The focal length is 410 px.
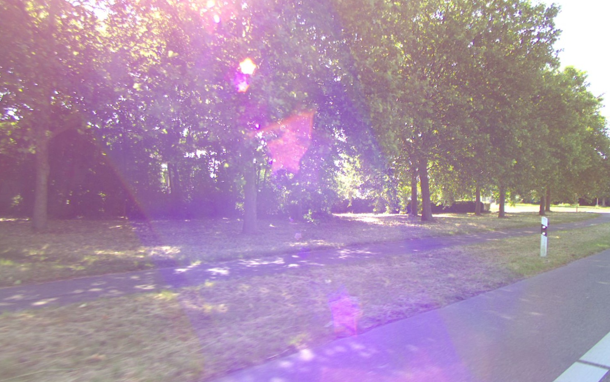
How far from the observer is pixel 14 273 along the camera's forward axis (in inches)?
304

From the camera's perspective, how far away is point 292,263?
9.96 meters

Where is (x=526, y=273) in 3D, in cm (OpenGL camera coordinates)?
(440, -158, -833)

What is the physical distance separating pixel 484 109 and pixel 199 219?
17.6 meters

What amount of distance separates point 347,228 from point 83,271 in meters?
15.0

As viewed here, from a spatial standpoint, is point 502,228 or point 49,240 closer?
point 49,240

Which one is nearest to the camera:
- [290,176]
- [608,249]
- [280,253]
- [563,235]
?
[280,253]

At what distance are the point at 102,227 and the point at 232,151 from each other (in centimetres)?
1084

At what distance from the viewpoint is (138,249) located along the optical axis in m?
12.3

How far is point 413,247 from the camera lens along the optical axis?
1342 cm

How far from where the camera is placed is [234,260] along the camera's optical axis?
10.3m

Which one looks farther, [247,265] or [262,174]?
[262,174]

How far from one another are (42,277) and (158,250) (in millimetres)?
4572

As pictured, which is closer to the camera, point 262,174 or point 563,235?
point 563,235

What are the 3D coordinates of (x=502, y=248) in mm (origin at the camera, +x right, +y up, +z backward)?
(6002, -1688, -12767)

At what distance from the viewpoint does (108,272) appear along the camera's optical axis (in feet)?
27.8

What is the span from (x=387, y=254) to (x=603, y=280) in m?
4.38

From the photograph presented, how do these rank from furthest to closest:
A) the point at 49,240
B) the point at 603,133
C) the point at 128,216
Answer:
the point at 603,133 > the point at 128,216 > the point at 49,240

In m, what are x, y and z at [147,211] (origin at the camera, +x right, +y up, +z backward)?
(-10.56, -1.35, -26.71)

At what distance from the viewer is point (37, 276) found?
25.3ft

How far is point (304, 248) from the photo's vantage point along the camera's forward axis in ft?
40.5

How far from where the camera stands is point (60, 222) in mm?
19557

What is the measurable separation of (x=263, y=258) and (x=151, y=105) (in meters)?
5.35
